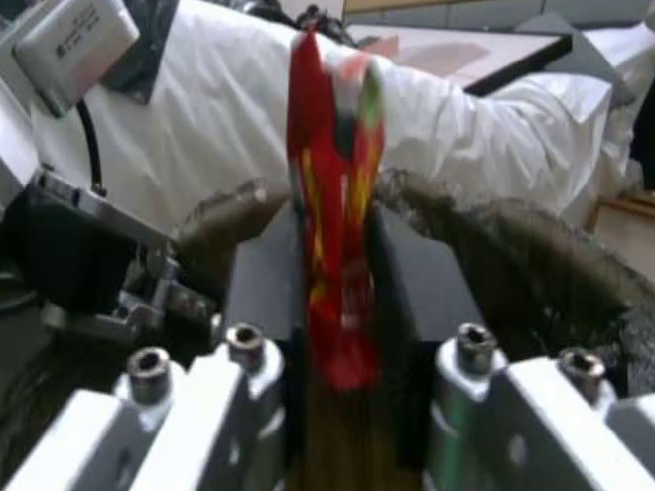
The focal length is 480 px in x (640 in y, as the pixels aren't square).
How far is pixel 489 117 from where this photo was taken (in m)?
0.99

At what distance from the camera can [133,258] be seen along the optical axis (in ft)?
0.71

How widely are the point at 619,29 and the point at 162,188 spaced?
4.860 feet

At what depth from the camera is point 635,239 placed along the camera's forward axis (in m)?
1.18

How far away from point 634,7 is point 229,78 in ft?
4.54

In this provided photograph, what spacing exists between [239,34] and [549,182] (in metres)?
0.70

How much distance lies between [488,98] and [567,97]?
6.19 inches

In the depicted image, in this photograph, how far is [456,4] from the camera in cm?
210.3

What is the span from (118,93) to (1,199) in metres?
0.47

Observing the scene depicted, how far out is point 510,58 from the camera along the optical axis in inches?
45.61

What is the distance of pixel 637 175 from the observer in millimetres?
1343

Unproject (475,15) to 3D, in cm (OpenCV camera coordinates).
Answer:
(60.3, -71.0, 201.0)

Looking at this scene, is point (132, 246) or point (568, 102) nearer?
point (132, 246)

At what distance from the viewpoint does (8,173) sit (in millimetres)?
179

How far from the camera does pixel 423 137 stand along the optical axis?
0.88 meters

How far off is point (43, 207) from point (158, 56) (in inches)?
19.17

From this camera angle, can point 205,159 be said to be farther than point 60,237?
Yes

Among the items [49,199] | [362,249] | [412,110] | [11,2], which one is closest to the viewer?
[362,249]

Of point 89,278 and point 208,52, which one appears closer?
point 89,278

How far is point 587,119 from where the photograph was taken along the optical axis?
1.05 metres

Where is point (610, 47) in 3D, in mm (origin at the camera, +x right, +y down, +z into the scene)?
(782, -413, 1381)

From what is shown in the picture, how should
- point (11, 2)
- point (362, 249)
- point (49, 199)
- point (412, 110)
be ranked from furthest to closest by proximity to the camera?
point (412, 110)
point (11, 2)
point (49, 199)
point (362, 249)

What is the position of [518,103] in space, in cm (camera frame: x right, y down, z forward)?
(40.9, -23.0, 106.5)
